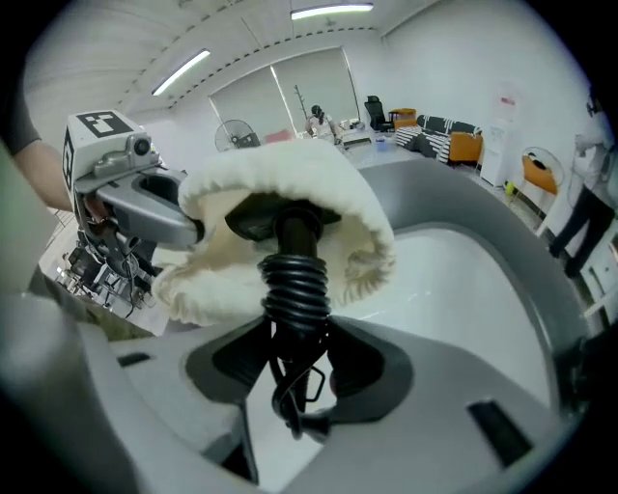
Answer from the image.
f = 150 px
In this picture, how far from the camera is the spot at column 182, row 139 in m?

2.80

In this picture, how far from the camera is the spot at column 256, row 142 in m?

2.98

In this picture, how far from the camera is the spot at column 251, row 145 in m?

2.87

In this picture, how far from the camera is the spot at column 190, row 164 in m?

3.34

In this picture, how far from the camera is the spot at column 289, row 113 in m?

2.77

